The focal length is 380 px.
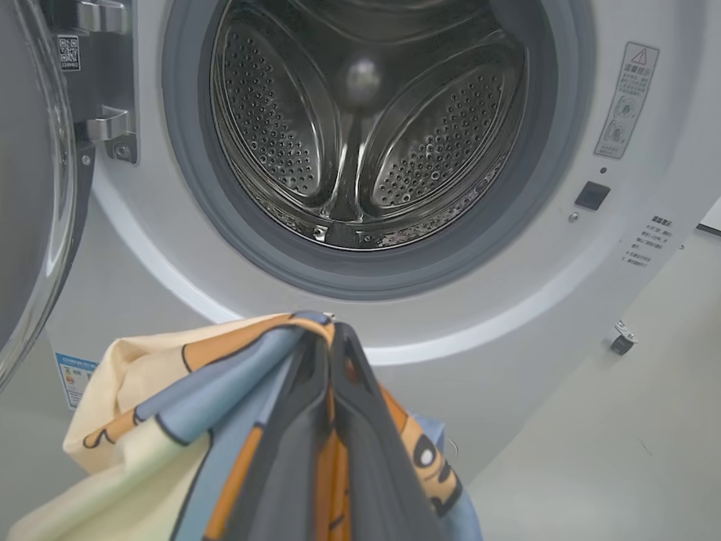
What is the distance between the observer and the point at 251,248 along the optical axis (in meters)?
0.370

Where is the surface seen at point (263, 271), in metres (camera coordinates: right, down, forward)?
(-0.100, 0.001, 0.388)

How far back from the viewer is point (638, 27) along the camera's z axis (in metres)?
0.278

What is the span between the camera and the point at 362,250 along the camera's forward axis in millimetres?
390

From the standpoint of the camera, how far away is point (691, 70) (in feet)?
0.941

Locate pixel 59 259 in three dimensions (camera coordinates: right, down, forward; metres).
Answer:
(-0.157, -0.006, 0.185)

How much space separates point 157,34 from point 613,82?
34.4cm

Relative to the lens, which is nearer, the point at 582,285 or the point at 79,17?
the point at 79,17

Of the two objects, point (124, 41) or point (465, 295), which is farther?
point (465, 295)

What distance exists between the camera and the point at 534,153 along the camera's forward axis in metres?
0.327

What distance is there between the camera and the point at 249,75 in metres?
0.595

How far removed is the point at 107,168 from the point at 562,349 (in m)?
0.482

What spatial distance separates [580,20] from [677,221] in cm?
18.7

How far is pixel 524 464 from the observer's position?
0.778 m

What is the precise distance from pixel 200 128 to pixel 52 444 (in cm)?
41.4

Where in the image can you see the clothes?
(173, 403)

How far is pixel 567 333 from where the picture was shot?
16.27 inches
